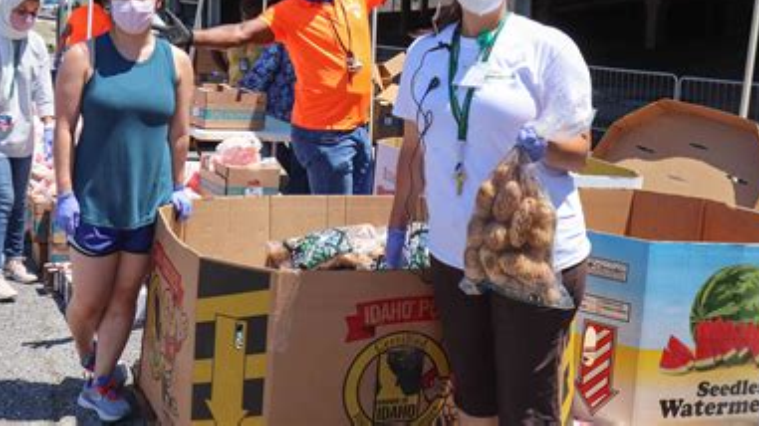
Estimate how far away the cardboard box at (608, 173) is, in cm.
437.9
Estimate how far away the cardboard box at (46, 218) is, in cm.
564.5
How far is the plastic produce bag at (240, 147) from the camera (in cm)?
619.1
